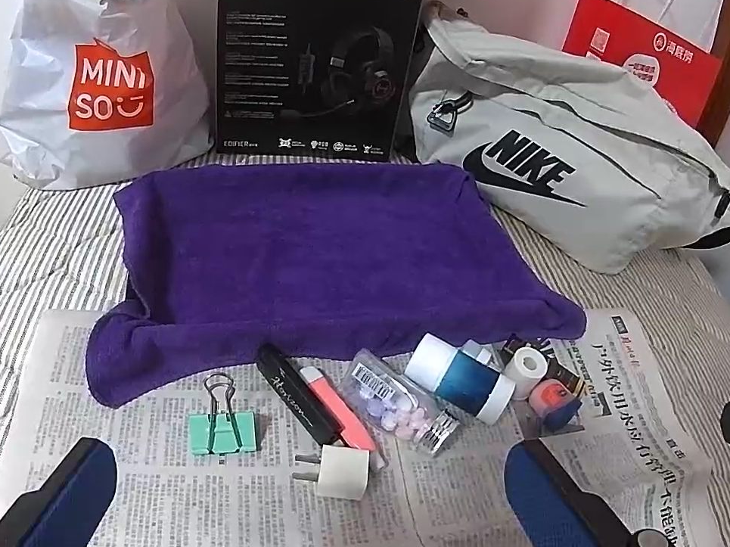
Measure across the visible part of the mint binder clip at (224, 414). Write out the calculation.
Actual size ≈ 4.2 cm
Opposite edges: (188, 417), (253, 413)
Size in the image = sqrt((253 - 188)^2 + (417 - 413)^2) = 65 px
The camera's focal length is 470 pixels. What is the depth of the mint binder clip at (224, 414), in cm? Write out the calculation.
Depth = focal length * actual size / size in the image = 470 * 4.2 / 65 = 30.4 cm
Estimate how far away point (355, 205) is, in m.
0.471
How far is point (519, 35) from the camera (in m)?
0.503
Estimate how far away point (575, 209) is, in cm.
42.4
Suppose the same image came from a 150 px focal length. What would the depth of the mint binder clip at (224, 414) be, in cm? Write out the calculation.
Depth = focal length * actual size / size in the image = 150 * 4.2 / 65 = 9.7 cm
